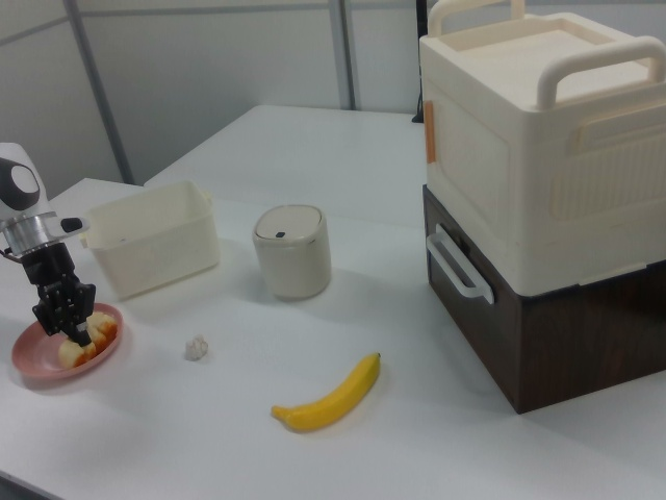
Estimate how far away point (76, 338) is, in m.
1.088
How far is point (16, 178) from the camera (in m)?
0.966
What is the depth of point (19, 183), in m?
0.969
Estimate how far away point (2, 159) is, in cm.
96.7
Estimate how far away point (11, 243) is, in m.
1.040
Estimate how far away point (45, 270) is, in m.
1.044
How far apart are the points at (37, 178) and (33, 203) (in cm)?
5.3
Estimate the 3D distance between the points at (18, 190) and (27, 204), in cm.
4.1
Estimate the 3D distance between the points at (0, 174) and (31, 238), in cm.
12.9
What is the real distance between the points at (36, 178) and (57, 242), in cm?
11.1
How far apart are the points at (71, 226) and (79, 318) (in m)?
0.155
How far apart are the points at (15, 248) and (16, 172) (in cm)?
14.0
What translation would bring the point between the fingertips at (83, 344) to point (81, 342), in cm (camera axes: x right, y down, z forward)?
0.2, -0.6, -1.4
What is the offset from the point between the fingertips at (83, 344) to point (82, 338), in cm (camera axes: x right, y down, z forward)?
0.3, -1.2, -1.1
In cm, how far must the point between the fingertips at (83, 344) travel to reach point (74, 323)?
4.4
